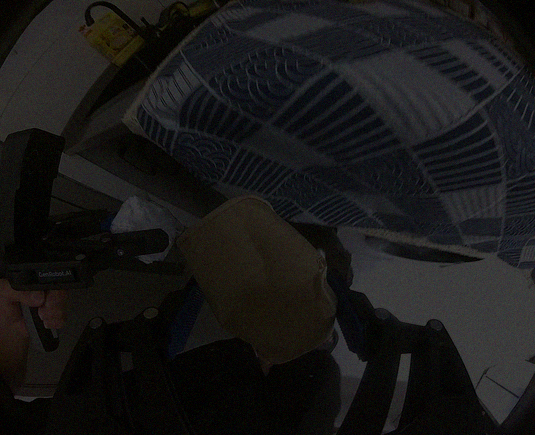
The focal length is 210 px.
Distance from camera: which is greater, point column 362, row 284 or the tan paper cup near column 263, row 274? Point column 362, row 284 is the more distant one.
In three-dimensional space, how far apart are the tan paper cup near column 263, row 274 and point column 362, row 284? Best guess: 85.7 cm.
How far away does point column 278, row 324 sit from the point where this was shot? Estimated at 8.5 cm.
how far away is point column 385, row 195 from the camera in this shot Roughly 19.8 cm.
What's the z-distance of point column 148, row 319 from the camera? About 6.8 cm.
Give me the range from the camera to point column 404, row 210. I'd estimate 21.4 cm.
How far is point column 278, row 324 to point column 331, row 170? Close to 16.3 cm.
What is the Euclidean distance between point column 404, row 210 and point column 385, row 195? Approximately 4.5 cm.
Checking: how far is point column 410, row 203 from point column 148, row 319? My estimate is 25.0 cm.
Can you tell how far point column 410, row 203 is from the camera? Estimated at 18.7 cm.
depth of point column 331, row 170 Point column 331, row 170 sits about 19.9 cm away.
